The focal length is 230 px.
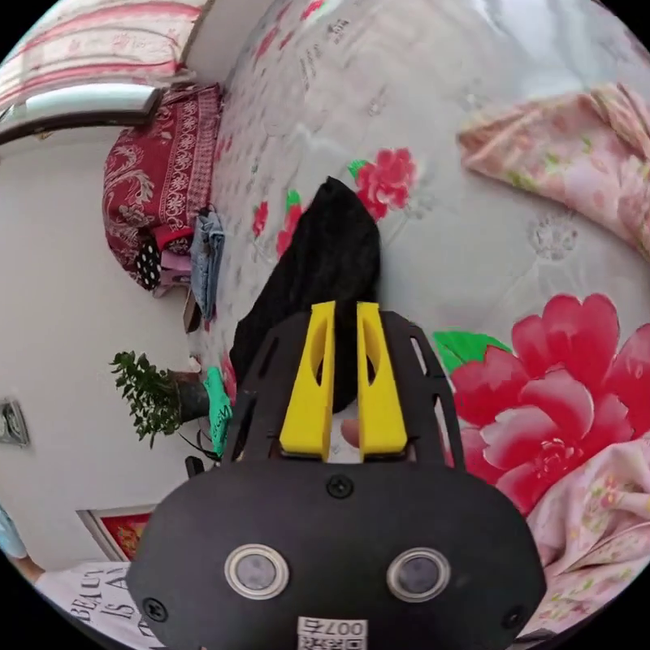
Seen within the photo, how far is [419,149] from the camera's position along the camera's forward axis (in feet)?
0.639

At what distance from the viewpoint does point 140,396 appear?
38.03 inches

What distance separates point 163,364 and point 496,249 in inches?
74.76

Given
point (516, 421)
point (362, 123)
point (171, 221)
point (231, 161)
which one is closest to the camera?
point (516, 421)

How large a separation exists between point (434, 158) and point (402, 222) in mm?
82

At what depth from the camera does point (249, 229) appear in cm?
59.6

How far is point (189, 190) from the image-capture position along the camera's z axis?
3.383 ft

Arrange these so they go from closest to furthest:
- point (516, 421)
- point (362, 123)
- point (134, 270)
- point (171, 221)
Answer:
point (516, 421) < point (362, 123) < point (171, 221) < point (134, 270)

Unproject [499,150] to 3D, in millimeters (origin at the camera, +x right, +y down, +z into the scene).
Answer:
(143, -140, 117)

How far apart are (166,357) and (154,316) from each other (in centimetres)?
32.1

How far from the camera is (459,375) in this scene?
194 millimetres

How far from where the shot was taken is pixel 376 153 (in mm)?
240

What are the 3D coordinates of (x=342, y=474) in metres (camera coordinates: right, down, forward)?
(0.004, 0.037, 0.050)

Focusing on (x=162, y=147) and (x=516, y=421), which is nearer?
(x=516, y=421)

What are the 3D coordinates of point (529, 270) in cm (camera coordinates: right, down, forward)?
(16.7, -4.2, 13.7)

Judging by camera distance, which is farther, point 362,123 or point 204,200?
point 204,200

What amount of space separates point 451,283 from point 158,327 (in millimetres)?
1850

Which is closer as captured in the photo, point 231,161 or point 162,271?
point 231,161

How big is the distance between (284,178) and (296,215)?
0.120m

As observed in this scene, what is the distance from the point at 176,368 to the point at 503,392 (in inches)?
74.29

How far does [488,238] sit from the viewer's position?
0.527 feet

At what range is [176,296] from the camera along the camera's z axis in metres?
1.538

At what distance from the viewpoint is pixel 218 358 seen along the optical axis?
0.956 meters
